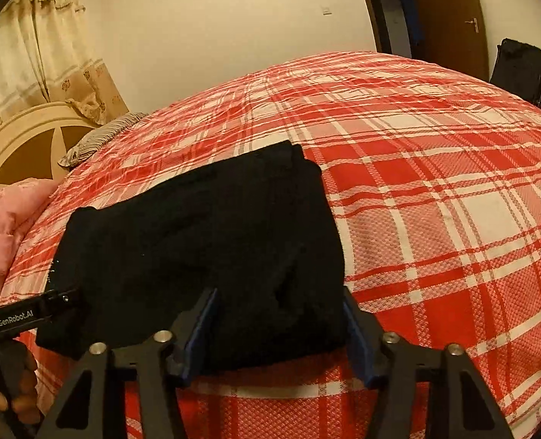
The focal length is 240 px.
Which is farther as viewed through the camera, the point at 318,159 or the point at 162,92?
the point at 162,92

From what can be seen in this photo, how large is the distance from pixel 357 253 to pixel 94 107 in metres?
1.800

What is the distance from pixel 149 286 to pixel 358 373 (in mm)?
123

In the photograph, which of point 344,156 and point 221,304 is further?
point 344,156

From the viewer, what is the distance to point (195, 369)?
6.8 cm

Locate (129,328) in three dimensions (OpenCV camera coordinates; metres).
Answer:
(-0.085, 0.064, 0.112)

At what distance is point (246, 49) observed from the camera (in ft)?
5.171

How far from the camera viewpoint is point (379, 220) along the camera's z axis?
136mm

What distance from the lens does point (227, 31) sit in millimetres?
1461

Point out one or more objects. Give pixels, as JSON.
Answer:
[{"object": "pants", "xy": [204, 240]}]

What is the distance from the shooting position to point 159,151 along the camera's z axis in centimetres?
42.4

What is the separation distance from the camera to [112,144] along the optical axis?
0.829 meters

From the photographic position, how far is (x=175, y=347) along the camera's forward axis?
6.9cm

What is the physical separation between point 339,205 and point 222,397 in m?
0.138

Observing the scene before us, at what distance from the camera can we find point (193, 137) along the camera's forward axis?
412mm

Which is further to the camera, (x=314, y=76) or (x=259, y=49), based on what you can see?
(x=259, y=49)

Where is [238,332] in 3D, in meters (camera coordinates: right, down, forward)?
(-0.014, 0.048, 0.092)

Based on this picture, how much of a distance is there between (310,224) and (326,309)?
0.052 meters
